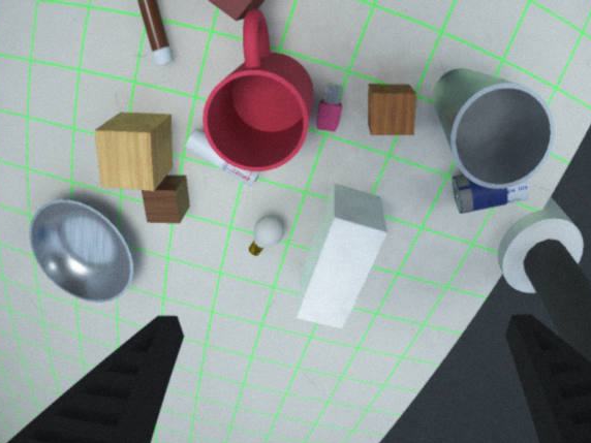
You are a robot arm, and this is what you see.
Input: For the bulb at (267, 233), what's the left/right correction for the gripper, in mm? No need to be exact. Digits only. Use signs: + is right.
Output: -66
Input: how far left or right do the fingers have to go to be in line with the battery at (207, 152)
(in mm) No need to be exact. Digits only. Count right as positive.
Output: -110
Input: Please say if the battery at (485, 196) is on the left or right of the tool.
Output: right
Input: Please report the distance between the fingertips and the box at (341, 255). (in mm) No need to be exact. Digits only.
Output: 248
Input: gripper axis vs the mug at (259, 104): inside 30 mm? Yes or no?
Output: no
